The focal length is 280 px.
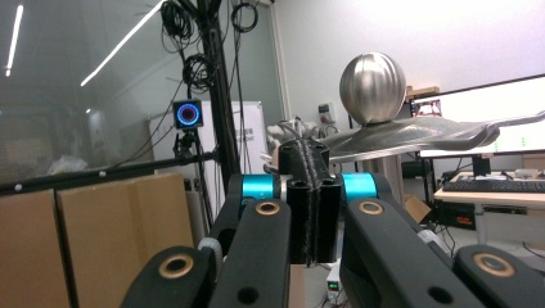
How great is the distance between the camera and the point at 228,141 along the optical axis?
1441mm

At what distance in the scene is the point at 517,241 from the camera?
150.3 cm

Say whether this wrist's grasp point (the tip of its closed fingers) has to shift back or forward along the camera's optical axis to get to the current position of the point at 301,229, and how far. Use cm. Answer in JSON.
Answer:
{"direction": "back", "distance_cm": 2.4}

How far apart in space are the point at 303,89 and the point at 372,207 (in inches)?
142.79

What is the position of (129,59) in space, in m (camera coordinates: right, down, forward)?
(-1.349, -0.879, 2.611)

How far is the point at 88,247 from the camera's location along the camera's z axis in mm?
1589

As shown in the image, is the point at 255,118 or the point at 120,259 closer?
the point at 120,259

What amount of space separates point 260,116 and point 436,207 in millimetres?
1851

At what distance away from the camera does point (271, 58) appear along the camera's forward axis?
12.124 feet

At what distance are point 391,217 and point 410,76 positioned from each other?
3067 millimetres

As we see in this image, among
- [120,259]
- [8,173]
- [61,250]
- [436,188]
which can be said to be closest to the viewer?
[61,250]

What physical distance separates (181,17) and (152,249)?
1423mm

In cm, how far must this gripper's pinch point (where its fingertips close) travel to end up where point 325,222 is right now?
3.0

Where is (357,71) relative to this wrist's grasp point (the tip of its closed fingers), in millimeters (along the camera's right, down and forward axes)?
(32, -46, 21)

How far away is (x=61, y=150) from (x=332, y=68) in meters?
2.81

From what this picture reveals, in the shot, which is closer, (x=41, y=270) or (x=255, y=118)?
(x=41, y=270)

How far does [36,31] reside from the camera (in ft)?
7.17

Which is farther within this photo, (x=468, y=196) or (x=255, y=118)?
(x=255, y=118)

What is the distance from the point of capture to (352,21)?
10.050 feet

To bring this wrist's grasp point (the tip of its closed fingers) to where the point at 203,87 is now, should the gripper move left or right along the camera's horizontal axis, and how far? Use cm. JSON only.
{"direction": "left", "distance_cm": 35.5}

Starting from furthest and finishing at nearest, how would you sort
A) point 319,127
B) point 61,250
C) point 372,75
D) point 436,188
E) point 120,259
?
point 319,127, point 436,188, point 120,259, point 61,250, point 372,75

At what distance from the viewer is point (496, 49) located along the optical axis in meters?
2.26

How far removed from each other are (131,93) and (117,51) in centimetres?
38.5

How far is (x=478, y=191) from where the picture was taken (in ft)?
4.30

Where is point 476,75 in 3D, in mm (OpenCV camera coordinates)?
(1737, -667, 2368)

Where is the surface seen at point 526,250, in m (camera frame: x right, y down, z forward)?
(1.408, 0.545, 1.544)

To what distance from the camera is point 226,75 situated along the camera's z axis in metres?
1.45
